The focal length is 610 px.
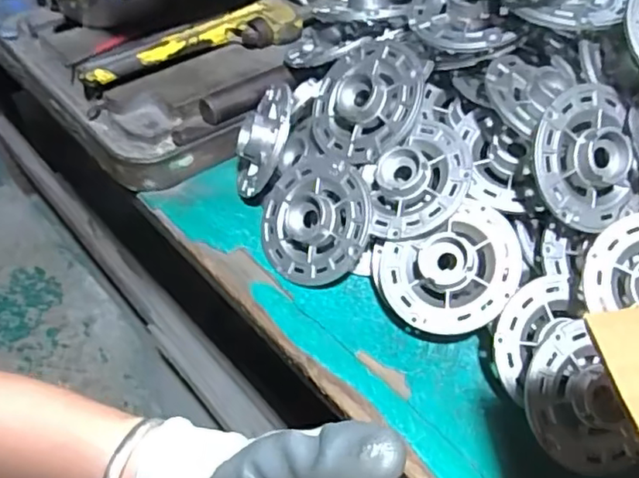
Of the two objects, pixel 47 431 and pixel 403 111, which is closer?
pixel 47 431

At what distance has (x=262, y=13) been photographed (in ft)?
2.246

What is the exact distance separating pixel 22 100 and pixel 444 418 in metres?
1.347

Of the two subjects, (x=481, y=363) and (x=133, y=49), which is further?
(x=133, y=49)

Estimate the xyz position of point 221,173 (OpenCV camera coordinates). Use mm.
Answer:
(-97, -65, 626)

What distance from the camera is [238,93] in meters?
0.627

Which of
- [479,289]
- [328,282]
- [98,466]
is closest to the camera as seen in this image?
[98,466]

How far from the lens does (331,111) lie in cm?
56.4

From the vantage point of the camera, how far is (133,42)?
0.663 m

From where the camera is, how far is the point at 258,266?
1.825 feet

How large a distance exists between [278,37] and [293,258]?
0.277m

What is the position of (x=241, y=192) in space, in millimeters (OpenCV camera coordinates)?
(-75, -45, 603)

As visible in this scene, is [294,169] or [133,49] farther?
[133,49]

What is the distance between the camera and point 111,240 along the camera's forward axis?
1218mm

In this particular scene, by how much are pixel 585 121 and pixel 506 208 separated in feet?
0.285

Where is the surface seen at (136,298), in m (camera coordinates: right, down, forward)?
(-0.335, 0.112, 1.142)

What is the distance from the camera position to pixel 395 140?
1.688 ft

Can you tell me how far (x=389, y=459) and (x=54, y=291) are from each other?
1387 mm

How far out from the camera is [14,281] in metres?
1.432

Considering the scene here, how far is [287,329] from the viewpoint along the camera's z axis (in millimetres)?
513

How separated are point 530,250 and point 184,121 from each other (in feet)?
1.171

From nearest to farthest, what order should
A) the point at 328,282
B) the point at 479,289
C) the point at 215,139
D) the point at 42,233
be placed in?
1. the point at 479,289
2. the point at 328,282
3. the point at 215,139
4. the point at 42,233

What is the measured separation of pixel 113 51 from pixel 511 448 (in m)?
0.534
